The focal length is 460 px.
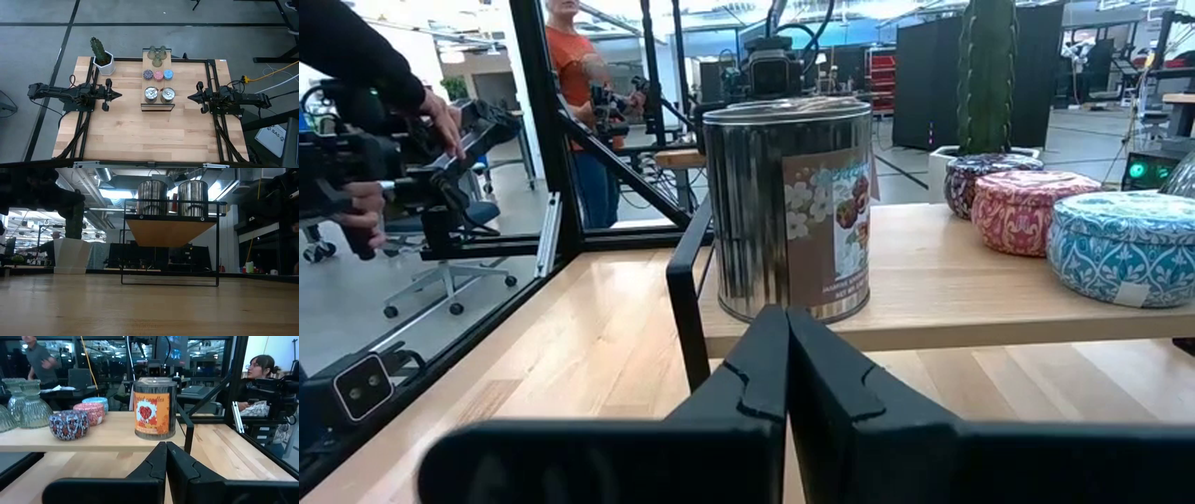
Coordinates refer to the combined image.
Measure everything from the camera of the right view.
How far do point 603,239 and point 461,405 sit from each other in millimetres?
420

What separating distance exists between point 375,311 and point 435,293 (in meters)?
0.298

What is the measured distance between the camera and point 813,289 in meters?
0.190

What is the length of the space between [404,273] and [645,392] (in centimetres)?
349.2

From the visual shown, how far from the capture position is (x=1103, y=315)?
0.187 m

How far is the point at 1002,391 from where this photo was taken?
0.374 meters

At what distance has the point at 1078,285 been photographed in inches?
8.08

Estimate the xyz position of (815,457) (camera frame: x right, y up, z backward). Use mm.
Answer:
(12, -35, -78)

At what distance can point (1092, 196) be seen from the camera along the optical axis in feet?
0.705

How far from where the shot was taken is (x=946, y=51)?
4.239 m

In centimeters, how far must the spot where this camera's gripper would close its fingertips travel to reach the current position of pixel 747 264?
8.7

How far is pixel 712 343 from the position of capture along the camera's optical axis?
0.195 m

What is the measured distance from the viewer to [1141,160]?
3.093m

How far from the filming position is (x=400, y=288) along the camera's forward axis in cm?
282.7

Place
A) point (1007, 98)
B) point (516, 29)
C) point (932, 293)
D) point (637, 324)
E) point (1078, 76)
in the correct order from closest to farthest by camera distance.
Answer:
point (932, 293) < point (637, 324) < point (1007, 98) < point (516, 29) < point (1078, 76)

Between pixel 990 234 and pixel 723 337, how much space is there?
0.175 m

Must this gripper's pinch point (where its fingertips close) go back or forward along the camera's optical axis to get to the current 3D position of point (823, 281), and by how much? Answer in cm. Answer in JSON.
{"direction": "forward", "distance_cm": 8.0}

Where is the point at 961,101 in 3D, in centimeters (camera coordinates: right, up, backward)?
(29.1, 20.6, -61.1)

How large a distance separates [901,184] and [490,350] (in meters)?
4.133

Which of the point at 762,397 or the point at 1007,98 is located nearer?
the point at 762,397

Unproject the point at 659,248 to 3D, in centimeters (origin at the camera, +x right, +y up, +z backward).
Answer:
(-14.8, 0.9, -77.4)

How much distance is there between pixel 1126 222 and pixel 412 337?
2740mm

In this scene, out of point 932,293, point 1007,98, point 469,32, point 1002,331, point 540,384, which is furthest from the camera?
point 469,32

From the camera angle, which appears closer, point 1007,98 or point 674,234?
point 1007,98

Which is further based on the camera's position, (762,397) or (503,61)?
(503,61)

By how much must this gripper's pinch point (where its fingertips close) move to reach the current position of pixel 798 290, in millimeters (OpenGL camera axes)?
(11, 3, -80)

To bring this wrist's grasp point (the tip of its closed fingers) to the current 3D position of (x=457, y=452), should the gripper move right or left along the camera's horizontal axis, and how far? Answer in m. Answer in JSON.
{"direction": "left", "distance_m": 0.032}
